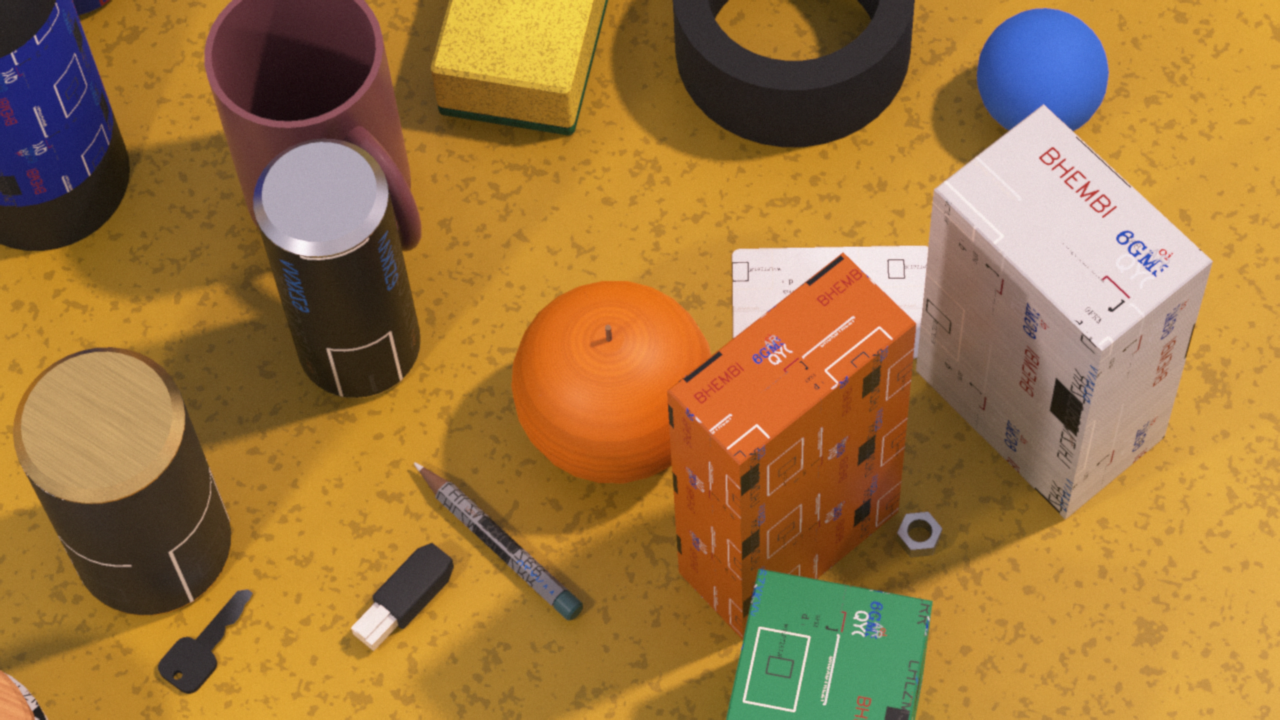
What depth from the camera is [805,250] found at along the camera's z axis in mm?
1320

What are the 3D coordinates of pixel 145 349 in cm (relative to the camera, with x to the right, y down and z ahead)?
(-21.3, -0.5, 131.1)

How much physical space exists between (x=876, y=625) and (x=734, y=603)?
82 millimetres

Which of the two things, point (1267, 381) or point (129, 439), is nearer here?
point (129, 439)

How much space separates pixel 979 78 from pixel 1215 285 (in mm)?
135

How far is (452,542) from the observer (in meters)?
1.266

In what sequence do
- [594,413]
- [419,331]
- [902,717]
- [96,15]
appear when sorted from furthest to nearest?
[96,15] → [419,331] → [594,413] → [902,717]

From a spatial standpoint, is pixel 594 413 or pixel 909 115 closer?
pixel 594 413

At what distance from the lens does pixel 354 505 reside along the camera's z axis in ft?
4.182

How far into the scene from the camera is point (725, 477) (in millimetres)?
1112

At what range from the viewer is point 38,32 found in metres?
1.208

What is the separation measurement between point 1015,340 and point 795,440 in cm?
12.0

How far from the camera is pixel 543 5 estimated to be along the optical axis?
133.7 centimetres

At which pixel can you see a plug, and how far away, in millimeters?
(404, 594), 1241 millimeters

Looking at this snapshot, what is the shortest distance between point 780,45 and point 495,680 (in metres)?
0.325

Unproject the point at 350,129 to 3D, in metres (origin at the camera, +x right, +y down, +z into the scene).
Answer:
(-0.118, -0.094, 1.246)

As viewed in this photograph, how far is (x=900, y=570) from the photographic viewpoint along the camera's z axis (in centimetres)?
125.2

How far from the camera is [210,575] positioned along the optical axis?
4.097ft
